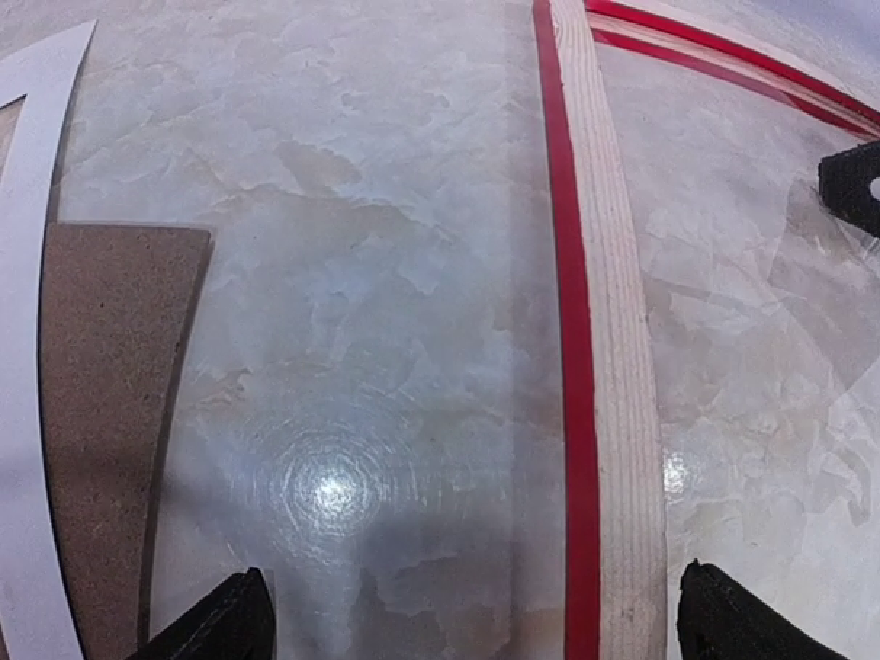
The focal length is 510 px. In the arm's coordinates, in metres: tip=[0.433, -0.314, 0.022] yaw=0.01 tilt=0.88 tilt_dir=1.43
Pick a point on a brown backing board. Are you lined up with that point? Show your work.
Brown backing board: at (121, 284)
Going straight down, the gripper lands at: (462, 599)
Offset right in the picture ≈ -0.091 m
Offset up in the picture ≈ 0.071 m
Picture right, in the arm's axes = (cos(yaw), sin(yaw)) = (cos(0.01), sin(0.01)) = (1.000, 0.010)
Picture up, in the arm's axes = (-sin(yaw), cos(yaw)) = (-0.010, 1.000)
Move = offset right × picture right + offset up × picture up = -0.091 × (1.000, 0.010) + 0.071 × (-0.010, 1.000) = (-0.092, 0.070) m
Target = tip + move = (0.433, -0.314) + (-0.092, 0.070) = (0.341, -0.244) m
Length of the move = √((-0.092)² + 0.070²) = 0.116 m
Lined up (within 0.02 m)? 0.116 ≥ 0.02, so no
